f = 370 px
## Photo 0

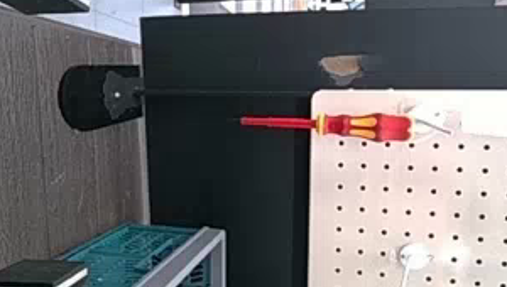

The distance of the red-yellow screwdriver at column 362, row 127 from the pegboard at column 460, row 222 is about 20.2 cm.
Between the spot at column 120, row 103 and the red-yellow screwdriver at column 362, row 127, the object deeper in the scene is the spot at column 120, row 103.
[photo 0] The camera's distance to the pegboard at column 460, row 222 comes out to 45.5 cm.
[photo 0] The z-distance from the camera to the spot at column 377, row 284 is 48.8 cm.
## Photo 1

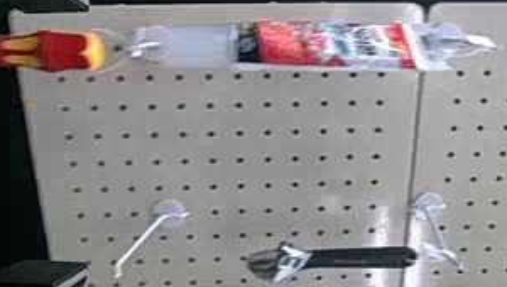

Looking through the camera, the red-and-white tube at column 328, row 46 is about 26.0 cm away.
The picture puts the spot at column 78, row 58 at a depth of 26.4 cm.
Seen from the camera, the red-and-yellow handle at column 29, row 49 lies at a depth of 26.1 cm.
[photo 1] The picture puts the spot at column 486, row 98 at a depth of 37.5 cm.
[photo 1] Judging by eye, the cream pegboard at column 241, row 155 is 38.6 cm from the camera.
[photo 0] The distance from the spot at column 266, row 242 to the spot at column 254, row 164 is 12.1 cm.
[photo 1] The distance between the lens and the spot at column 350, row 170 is 39.2 cm.
